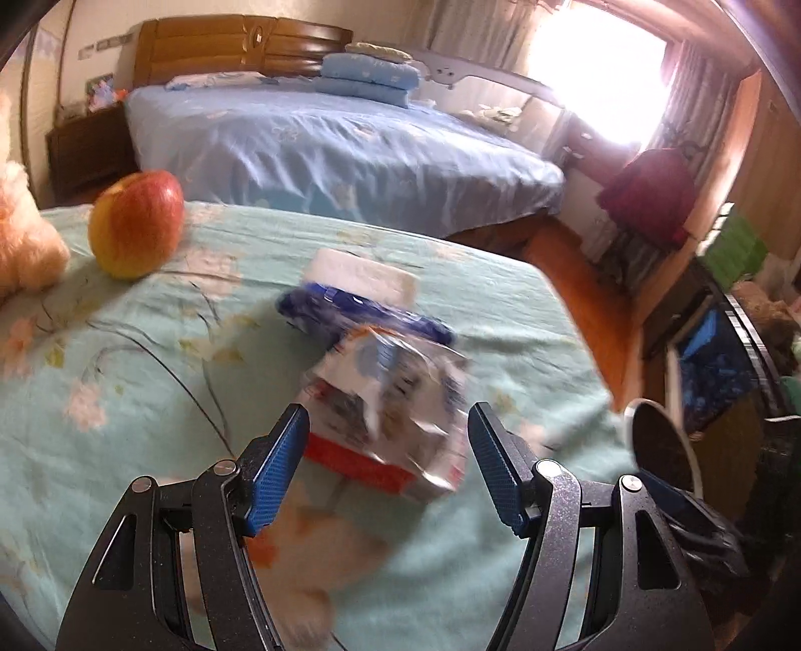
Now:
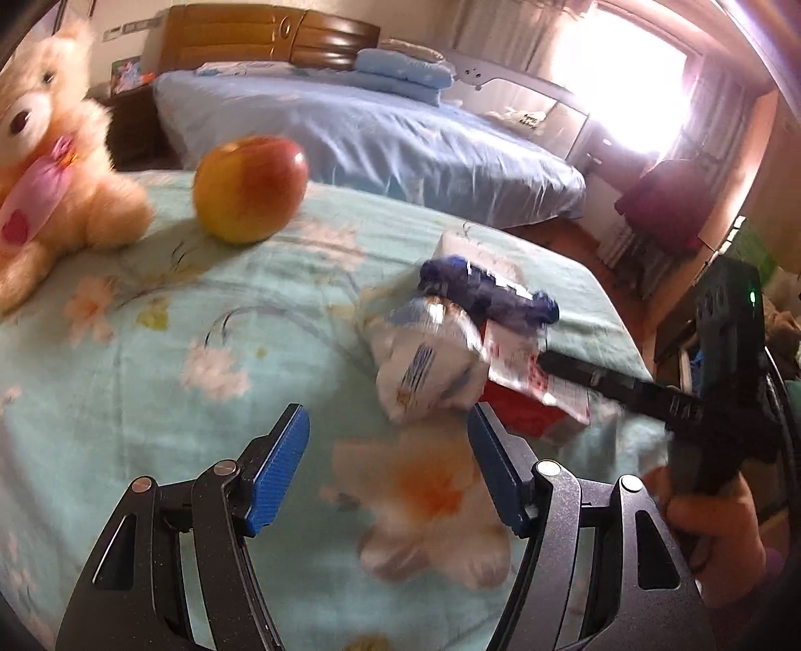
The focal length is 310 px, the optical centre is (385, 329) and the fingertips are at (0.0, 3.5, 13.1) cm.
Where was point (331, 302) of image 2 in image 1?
[187, 336]
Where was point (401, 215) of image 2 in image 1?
[300, 230]
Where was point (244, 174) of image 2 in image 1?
[111, 216]
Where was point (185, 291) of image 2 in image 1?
[79, 330]
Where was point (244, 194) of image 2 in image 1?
[114, 235]
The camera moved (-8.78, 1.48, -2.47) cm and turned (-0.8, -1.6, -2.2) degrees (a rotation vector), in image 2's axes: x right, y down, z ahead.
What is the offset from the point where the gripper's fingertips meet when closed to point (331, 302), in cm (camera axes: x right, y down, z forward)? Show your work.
In image 1: (187, 336)
Lens distortion: too large to triangulate
Estimated depth ~ 19.8 cm
Right of the camera = (x - centre x) * depth / focal length = (331 - 385) * 19.8 / 310 = -3.4 cm
Down from the camera = (y - centre y) * depth / focal length = (302 - 329) * 19.8 / 310 = -1.7 cm
From the fingertips = (right, down, depth) - fingertips = (-3.4, -1.7, 19.8) - (0.0, 3.5, 13.1) = (-3.4, -5.2, 6.7) cm
Is that point where the fingertips would close? no
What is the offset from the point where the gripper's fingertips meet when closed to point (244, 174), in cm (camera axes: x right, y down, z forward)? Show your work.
In image 1: (111, 216)
Lens distortion: too large to triangulate
Estimated depth ~ 16.8 cm
Right of the camera ~ -9.2 cm
Down from the camera ~ -10.1 cm
From the fingertips = (right, down, depth) - fingertips = (-9.2, -10.1, 16.8) - (0.0, 3.5, 13.1) = (-9.2, -13.6, 3.7) cm
Is that point where the fingertips would close? no
